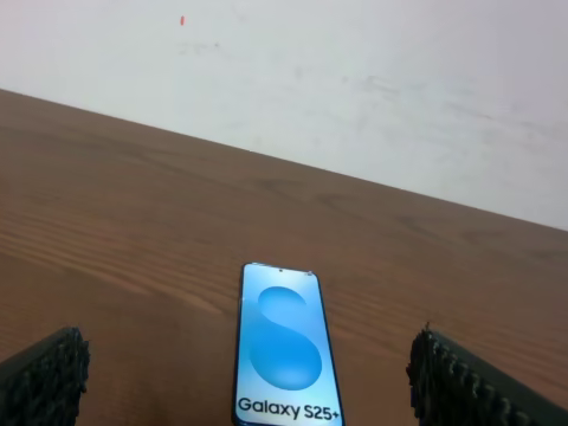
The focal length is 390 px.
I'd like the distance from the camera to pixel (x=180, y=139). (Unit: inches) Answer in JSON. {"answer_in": 23.6}
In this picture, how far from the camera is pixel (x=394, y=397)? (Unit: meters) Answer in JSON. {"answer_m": 0.298}
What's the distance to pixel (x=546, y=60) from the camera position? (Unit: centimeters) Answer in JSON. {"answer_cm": 53.1}
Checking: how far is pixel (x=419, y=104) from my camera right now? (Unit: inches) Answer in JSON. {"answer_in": 22.4}
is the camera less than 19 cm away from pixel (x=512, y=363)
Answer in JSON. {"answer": false}
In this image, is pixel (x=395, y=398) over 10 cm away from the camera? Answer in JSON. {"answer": true}
